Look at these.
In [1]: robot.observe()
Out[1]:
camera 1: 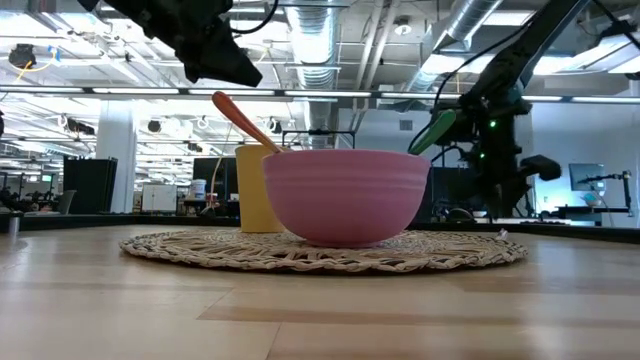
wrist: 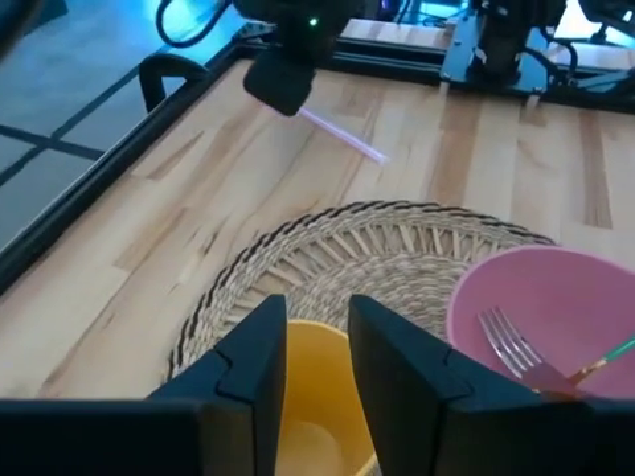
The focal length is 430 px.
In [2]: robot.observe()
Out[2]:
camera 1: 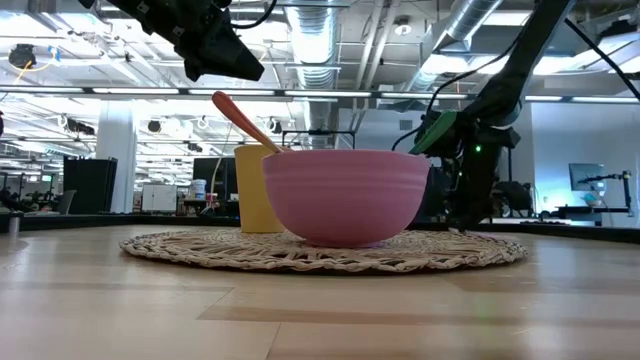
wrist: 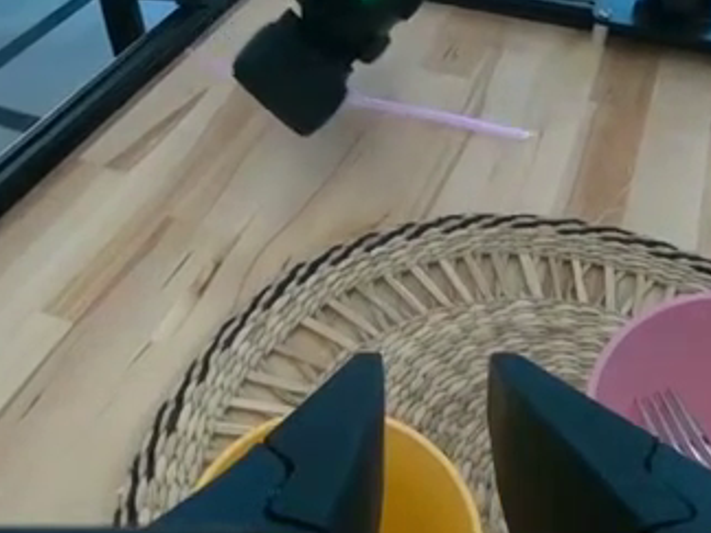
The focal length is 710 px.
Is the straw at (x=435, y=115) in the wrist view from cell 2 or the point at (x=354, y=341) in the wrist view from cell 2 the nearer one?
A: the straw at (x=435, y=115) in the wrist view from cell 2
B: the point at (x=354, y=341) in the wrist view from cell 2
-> B
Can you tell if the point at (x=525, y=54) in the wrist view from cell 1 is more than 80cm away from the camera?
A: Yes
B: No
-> B
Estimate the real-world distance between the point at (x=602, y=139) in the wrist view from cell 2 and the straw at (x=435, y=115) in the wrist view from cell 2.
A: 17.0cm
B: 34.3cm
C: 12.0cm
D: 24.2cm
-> C
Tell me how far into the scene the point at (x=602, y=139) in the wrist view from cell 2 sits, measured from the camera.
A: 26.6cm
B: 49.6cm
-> B
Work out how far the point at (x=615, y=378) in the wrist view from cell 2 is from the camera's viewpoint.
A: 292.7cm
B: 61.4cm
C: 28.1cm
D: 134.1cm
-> C
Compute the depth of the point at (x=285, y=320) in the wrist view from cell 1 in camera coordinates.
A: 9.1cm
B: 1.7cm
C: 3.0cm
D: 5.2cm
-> A
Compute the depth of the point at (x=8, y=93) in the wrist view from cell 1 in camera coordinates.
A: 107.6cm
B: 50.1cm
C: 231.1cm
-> C
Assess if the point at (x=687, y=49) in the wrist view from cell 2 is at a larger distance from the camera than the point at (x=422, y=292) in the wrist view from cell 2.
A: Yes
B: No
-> A
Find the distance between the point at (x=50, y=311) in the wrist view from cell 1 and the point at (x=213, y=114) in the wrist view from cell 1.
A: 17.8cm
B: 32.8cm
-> B
